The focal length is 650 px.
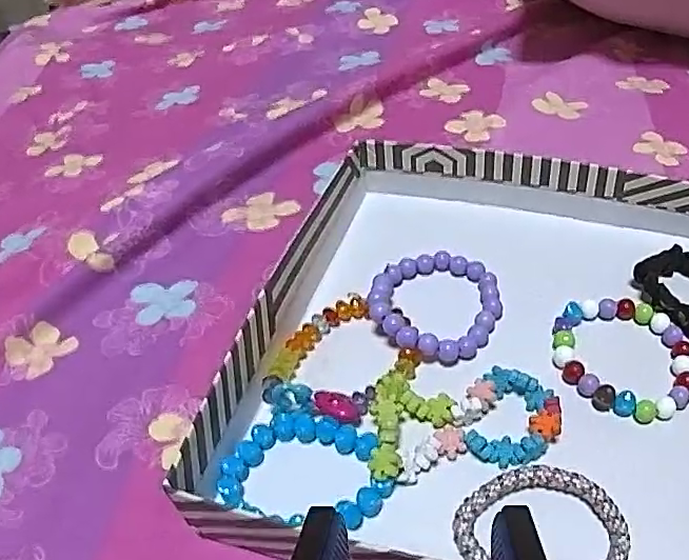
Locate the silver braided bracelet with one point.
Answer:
[544,495]

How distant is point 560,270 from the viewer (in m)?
0.317

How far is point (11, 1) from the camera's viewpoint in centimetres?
133.9

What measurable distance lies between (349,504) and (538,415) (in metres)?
0.083

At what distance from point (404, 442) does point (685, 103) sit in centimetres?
37.8

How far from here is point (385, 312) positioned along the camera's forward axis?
0.286 m

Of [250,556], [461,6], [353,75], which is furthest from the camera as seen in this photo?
[461,6]

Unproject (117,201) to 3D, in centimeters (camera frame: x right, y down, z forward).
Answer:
(-14.1, -5.1, 38.3)

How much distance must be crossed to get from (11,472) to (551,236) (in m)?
0.299

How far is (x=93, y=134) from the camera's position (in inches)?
19.93

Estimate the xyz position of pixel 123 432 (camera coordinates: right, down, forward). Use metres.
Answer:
(-0.101, 0.066, 0.277)

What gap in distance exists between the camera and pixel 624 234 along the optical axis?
33.2 cm

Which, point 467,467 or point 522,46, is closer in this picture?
point 467,467

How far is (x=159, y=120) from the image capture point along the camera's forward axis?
1.666 ft

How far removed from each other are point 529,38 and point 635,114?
0.153 m

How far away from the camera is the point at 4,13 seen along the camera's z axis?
136.3 cm

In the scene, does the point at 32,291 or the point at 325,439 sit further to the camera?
the point at 32,291

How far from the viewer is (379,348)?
0.958 ft
